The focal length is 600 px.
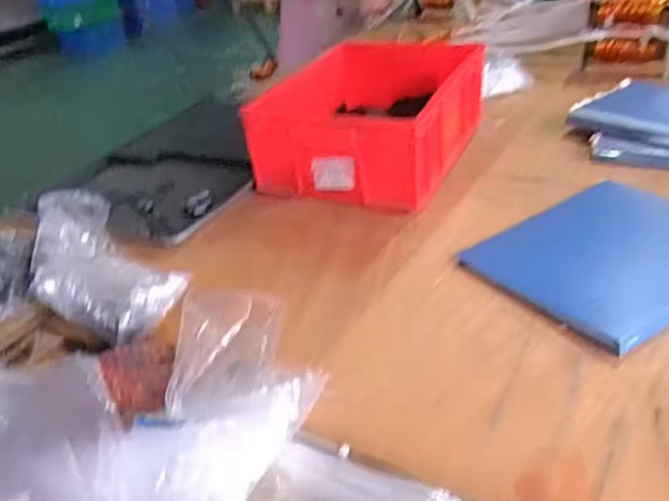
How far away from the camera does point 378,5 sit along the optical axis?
6.846 feet

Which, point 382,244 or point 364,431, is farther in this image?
point 382,244

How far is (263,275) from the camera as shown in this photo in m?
0.800

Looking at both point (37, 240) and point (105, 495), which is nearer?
point (105, 495)

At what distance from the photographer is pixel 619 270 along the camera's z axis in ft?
2.374

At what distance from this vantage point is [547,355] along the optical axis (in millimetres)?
617

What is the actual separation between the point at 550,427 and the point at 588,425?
1.34 inches

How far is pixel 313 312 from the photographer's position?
731mm

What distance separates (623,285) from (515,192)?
0.254 metres

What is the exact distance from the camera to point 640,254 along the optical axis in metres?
0.741

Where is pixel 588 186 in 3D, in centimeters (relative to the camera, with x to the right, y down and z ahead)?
(38.7, -9.7, 90.9)

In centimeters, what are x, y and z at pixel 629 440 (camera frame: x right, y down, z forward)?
(25.8, 16.7, 52.1)

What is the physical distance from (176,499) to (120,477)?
56mm

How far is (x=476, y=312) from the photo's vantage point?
2.278ft

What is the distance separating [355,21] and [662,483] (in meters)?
1.954

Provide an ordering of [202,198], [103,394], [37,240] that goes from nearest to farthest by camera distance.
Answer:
[103,394] → [37,240] → [202,198]

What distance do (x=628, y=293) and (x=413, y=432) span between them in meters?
0.317

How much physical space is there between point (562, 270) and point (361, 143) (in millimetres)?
332

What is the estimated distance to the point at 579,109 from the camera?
41.58 inches

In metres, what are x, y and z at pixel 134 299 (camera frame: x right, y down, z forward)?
(-0.228, 0.056, 0.679)

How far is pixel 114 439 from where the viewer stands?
1.687ft

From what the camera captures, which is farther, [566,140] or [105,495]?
[566,140]

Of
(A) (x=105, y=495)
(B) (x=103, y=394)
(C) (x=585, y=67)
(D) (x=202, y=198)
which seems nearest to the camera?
(A) (x=105, y=495)
